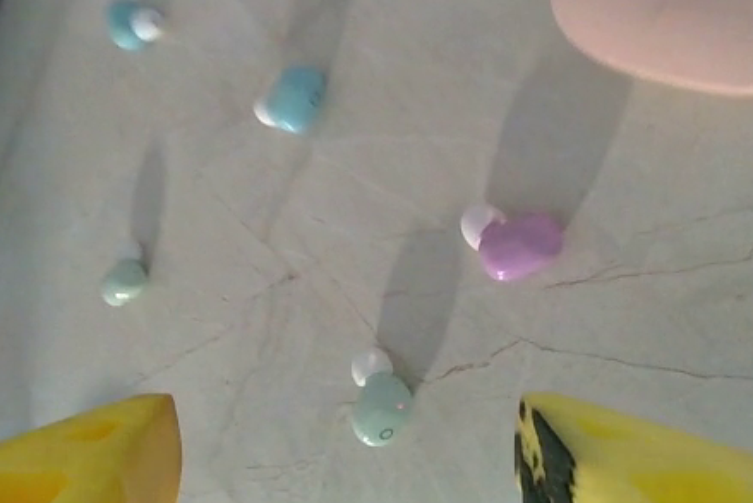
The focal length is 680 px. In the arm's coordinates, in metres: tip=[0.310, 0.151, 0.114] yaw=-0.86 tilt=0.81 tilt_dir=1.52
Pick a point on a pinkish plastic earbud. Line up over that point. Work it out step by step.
Pinkish plastic earbud: pixel (517, 248)
Where the gripper would land: (581, 329)
Error right in the image ≈ -0.011 m
Error up in the image ≈ 0.021 m
Image right, in the arm's axes = (cos(yaw), sin(yaw)) = (cos(-0.86), sin(-0.86)) = (0.652, -0.758)
Image up, in the arm's axes = (-sin(yaw), cos(yaw)) = (0.758, 0.652)
Move = error right × image right + error up × image up = -0.011 × (0.652, -0.758) + 0.021 × (0.758, 0.652) = (0.009, 0.022) m
New position = tip + move = (0.310, 0.151) + (0.009, 0.022) = (0.319, 0.173) m
Distance to move = √(0.009² + 0.022²) = 0.024 m
Lined up already (within 0.02 m)? 0.024 ≥ 0.02, so no
